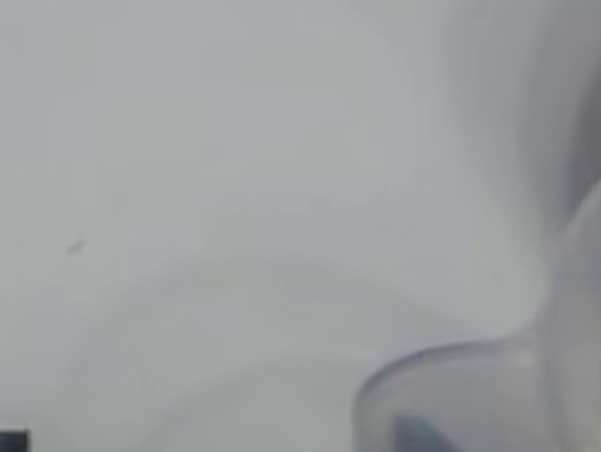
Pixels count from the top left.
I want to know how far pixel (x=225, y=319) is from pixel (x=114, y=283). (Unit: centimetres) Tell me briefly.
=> Looks like 2.3 centimetres.
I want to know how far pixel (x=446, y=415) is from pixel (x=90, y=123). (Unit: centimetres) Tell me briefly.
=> Looks like 10.3 centimetres.
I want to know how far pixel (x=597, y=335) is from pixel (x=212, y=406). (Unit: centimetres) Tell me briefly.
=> Looks like 6.7 centimetres.
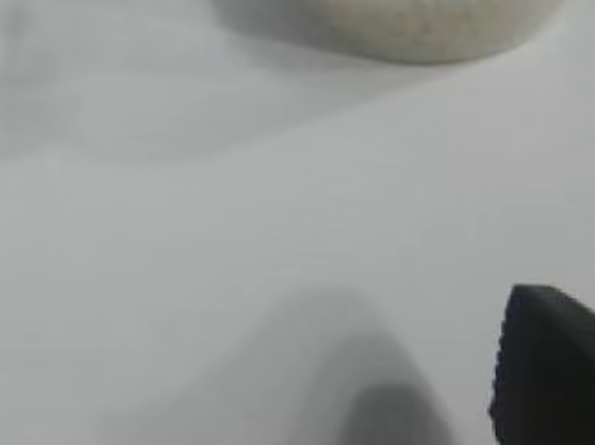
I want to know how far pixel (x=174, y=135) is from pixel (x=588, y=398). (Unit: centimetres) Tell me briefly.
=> Looks like 9.6 centimetres.
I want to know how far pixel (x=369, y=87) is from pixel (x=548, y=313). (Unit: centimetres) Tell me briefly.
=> Looks like 7.4 centimetres.
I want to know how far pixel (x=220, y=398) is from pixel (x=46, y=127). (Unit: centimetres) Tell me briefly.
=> Looks like 6.4 centimetres.
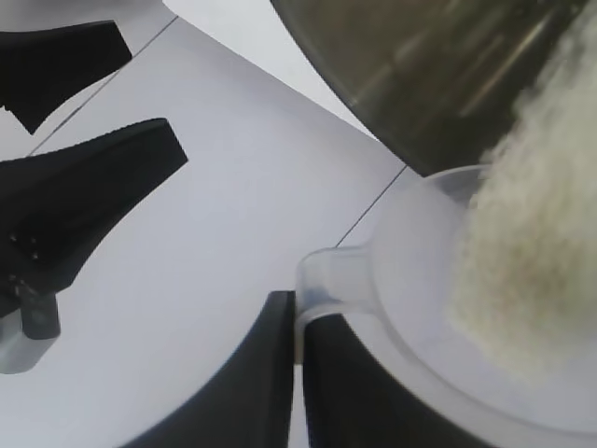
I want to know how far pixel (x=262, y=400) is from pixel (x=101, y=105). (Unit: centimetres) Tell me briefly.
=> Looks like 69.0 centimetres.
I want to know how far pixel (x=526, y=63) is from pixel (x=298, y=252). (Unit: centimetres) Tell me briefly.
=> Looks like 36.0 centimetres.
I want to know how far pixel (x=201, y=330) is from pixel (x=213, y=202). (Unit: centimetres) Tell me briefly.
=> Looks like 15.3 centimetres.
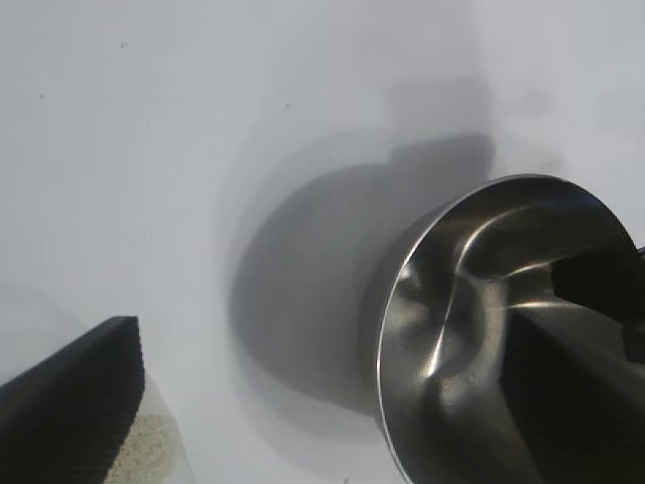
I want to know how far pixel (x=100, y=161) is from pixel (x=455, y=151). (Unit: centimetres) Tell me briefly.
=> Looks like 25.2 centimetres.
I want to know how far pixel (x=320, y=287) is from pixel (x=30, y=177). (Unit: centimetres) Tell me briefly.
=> Looks like 18.8 centimetres.
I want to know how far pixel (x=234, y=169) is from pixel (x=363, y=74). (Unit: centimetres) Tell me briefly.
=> Looks like 11.9 centimetres.
